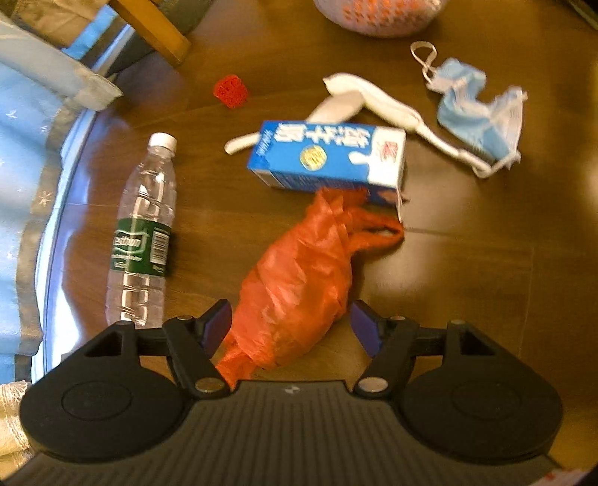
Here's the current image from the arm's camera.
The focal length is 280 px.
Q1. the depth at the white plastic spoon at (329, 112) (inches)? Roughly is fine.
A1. 10 inches.

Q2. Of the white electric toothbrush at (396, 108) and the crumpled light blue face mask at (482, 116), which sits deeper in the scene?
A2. The white electric toothbrush.

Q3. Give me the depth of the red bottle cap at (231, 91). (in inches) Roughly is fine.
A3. 11 inches.

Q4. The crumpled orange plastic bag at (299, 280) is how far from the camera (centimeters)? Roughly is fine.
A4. 17 centimeters.

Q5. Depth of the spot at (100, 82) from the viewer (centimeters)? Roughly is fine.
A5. 31 centimeters.

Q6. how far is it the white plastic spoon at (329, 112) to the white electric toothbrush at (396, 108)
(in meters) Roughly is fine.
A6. 0.06 meters.

